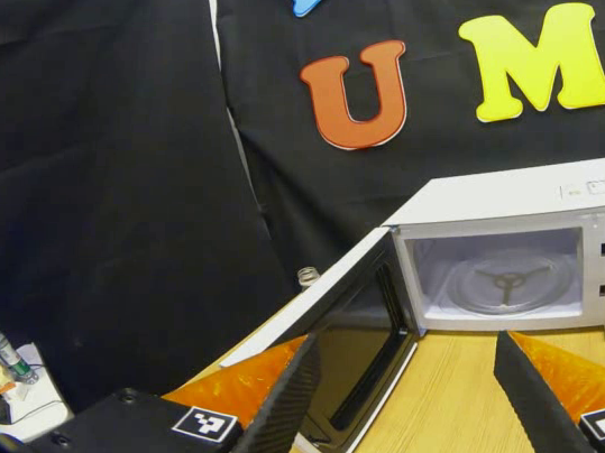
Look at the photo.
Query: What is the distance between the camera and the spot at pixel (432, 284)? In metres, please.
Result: In camera coordinates, the spot at pixel (432, 284) has a depth of 0.586 metres.
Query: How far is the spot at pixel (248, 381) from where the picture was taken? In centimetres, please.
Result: The spot at pixel (248, 381) sits 11.6 centimetres from the camera.
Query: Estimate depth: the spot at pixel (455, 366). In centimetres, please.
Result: The camera sees the spot at pixel (455, 366) at a depth of 46.0 centimetres.
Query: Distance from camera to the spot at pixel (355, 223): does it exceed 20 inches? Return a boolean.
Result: true
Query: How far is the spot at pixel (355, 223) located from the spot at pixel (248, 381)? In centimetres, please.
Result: As the crow flies, the spot at pixel (355, 223) to the spot at pixel (248, 381) is 88.7 centimetres.
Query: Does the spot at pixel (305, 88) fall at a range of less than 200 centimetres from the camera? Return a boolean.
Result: true
